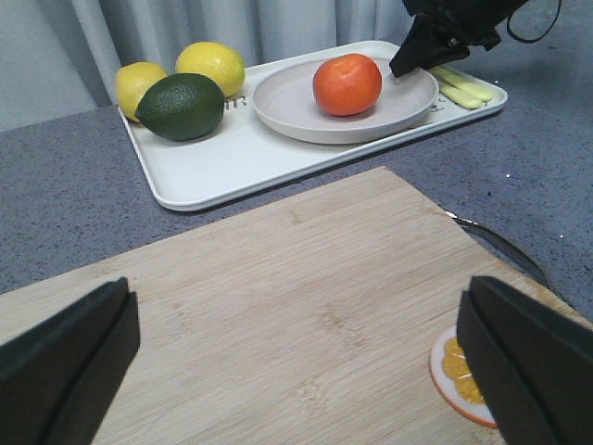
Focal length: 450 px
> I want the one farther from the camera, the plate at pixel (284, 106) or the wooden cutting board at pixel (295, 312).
The plate sits farther back.
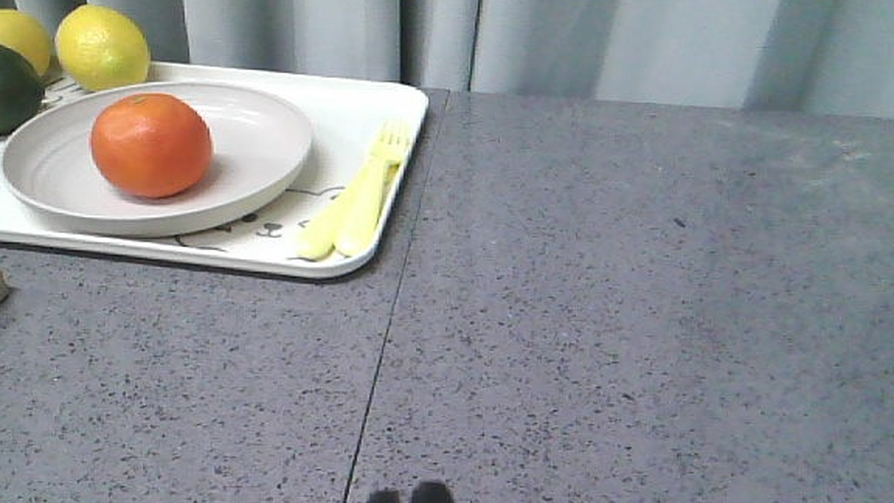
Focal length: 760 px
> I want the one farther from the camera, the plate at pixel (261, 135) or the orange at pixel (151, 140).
The plate sits farther back.
